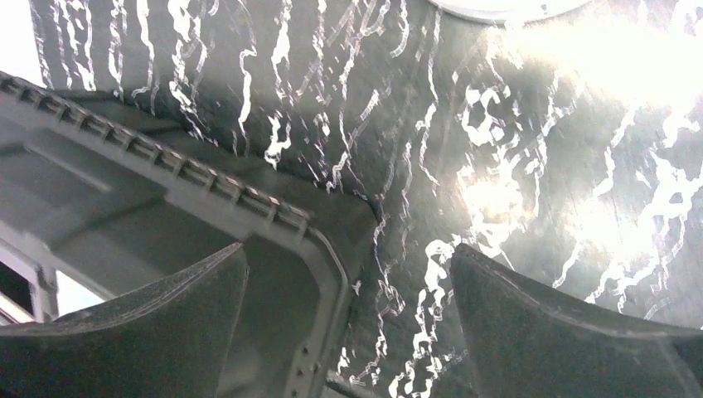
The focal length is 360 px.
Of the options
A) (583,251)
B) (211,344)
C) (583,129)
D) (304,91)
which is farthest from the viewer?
(304,91)

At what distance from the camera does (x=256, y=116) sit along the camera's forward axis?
36.0cm

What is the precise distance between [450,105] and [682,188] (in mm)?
164

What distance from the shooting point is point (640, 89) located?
0.230m

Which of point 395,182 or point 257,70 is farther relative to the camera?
point 257,70

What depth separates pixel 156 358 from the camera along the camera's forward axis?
8.0 centimetres

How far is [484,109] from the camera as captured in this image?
10.71 inches

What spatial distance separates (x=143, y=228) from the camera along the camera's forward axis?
0.730 feet

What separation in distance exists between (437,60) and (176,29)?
272mm

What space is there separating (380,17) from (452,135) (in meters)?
0.109

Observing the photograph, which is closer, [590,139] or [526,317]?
[526,317]

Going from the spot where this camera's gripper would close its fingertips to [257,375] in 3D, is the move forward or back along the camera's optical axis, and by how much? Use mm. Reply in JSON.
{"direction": "forward", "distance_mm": 38}

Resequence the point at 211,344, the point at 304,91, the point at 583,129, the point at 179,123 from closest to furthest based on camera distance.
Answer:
the point at 211,344 → the point at 583,129 → the point at 304,91 → the point at 179,123

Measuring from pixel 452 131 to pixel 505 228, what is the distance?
9.0 centimetres

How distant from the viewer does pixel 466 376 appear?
0.354 metres

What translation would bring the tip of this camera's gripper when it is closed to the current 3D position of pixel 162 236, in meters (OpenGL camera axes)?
(-0.115, -0.002, -0.072)

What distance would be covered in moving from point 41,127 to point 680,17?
461 mm

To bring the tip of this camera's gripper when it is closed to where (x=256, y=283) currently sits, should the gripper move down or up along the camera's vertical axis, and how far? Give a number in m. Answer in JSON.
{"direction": "down", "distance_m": 0.027}

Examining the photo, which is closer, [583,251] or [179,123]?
[583,251]

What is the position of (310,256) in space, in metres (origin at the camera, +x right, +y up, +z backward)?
(-0.027, -0.035, -0.235)

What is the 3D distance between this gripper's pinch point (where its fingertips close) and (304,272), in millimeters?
89

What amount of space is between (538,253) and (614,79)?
0.136 meters

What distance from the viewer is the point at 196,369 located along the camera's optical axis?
0.100 meters

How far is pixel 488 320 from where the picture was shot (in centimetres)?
10.7

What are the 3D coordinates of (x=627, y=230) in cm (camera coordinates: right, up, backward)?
(19.9, -2.0, -25.7)

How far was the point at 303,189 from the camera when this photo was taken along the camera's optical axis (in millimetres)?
314

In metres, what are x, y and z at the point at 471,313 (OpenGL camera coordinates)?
(0.041, -0.038, -0.122)
